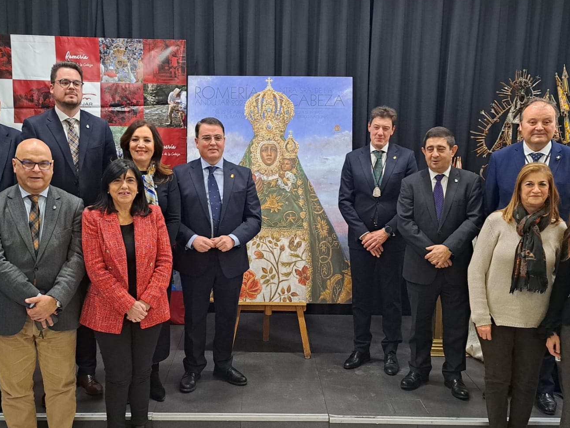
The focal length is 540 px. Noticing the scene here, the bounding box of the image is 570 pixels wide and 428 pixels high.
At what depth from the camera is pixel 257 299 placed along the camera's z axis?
13.1 feet

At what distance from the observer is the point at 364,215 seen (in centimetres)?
370

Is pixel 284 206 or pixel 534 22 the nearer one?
pixel 284 206

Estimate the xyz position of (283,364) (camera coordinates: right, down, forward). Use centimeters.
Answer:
(-1, 103, 367)

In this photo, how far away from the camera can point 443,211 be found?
10.7ft

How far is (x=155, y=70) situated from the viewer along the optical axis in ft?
14.4

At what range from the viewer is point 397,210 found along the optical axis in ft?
11.2

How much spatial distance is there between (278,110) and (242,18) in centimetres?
116

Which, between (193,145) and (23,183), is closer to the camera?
(23,183)

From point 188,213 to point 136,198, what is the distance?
61 centimetres

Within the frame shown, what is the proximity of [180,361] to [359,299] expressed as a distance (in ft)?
4.33

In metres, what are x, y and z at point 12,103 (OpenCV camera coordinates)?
(-2.15, -0.87, 4.26)

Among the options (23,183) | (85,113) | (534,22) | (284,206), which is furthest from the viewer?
(534,22)

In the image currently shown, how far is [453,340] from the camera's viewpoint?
10.8 ft

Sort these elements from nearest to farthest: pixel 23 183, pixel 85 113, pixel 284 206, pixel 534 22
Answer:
pixel 23 183, pixel 85 113, pixel 284 206, pixel 534 22

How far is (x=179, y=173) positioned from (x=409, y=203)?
4.63 ft

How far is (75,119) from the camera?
3083mm

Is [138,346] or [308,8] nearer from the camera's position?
[138,346]

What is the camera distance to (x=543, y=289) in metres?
2.63

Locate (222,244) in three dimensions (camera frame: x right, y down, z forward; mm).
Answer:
(-370, 184, 3204)

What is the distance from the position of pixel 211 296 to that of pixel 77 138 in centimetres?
155

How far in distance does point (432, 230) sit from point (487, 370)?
2.80 feet

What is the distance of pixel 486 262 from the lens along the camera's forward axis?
2775mm
